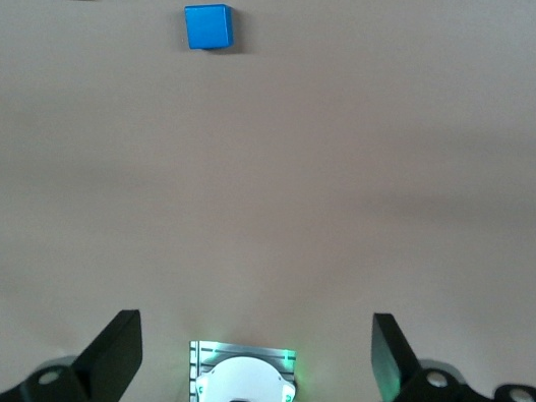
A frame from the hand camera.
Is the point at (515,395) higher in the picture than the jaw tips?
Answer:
no
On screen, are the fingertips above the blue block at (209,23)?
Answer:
no
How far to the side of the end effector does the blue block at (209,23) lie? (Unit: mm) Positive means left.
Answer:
+81
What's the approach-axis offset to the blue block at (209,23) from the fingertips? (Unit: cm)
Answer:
34.0
